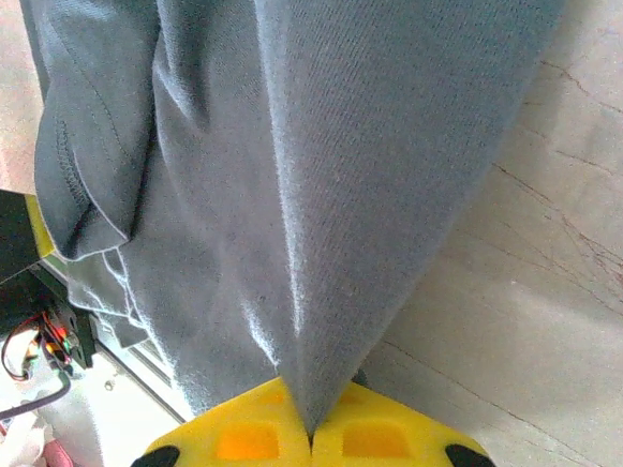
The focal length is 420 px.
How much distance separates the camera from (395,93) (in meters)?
0.08

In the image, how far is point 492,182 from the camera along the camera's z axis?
0.10 meters

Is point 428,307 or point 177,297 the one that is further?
point 177,297

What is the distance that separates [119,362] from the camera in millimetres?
315

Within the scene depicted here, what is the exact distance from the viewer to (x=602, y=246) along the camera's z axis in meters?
0.09

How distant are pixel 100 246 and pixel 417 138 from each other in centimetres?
15.6

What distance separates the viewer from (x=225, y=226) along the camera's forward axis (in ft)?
0.49

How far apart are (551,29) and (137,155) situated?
0.459 feet

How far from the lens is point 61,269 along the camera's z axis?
0.34 metres

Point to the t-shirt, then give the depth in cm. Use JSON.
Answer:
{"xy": [341, 144], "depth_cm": 8.0}

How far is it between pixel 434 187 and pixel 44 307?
38.9cm

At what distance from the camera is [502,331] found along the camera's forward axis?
11.4cm

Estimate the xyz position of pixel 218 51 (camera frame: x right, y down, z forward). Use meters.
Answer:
(-0.029, -0.056, 0.129)

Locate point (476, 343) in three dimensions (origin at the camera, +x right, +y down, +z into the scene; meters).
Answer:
(0.047, 0.031, 0.120)

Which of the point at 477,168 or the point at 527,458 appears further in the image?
the point at 527,458

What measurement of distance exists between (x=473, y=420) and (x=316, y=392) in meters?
0.07

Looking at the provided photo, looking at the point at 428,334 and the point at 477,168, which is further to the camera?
the point at 428,334

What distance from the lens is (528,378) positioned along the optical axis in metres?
0.11
